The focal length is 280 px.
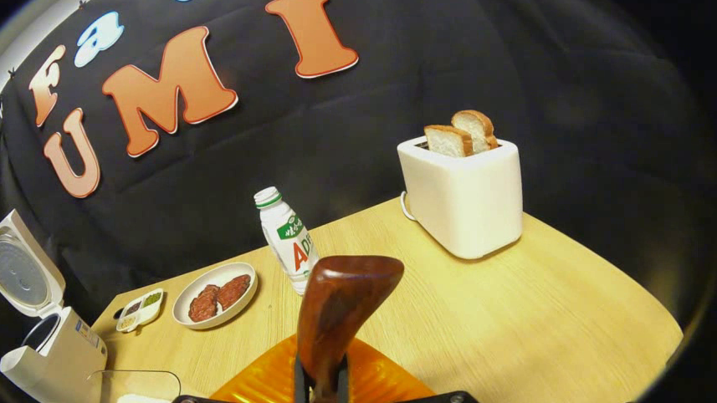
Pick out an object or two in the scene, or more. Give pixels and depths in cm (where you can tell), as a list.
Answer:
- little divided dish [140,311]: 44.1 cm
- wooden table [534,344]
- white toaster [463,198]: 30.6 cm
- dark wooden spoon [345,299]: 7.9 cm
- open cooker [53,365]
- small bottle [287,237]: 36.1 cm

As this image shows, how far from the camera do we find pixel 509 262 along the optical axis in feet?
1.076

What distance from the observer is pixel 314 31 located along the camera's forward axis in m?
0.532

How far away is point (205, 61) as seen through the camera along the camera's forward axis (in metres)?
0.495

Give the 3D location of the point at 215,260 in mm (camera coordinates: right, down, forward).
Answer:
(-429, 202, 709)

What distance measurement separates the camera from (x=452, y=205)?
323 millimetres

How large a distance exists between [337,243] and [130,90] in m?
0.718

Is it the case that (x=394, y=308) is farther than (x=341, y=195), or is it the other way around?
(x=341, y=195)

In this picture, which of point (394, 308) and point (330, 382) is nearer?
point (330, 382)

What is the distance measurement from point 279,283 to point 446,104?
0.644m

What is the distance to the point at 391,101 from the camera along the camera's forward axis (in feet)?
2.082

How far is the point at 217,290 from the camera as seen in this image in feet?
1.517

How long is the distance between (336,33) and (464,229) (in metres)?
0.587

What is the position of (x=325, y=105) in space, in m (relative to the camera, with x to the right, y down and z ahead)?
(-0.072, -0.265, 0.610)

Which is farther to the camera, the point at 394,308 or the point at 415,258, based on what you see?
the point at 415,258

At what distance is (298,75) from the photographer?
0.568 metres

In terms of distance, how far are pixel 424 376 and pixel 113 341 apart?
699 millimetres

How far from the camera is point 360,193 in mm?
712
